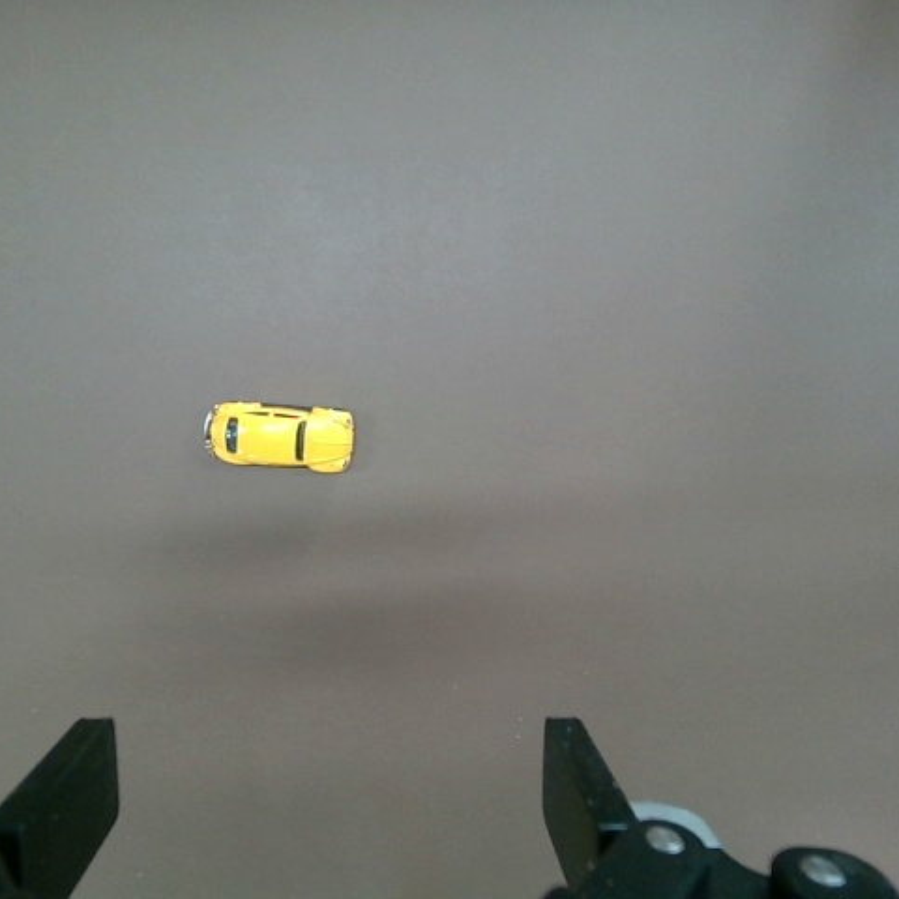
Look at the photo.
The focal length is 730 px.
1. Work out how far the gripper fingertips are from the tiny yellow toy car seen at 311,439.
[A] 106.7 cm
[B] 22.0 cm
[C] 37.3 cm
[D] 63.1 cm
C
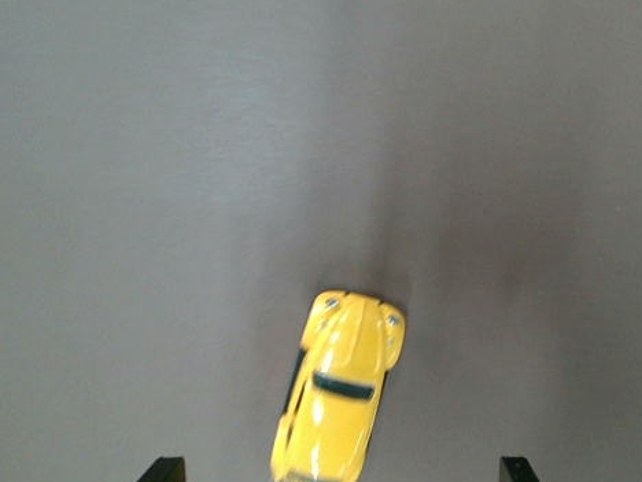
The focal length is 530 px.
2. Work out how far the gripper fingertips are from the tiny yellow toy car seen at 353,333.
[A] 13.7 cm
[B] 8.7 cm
B
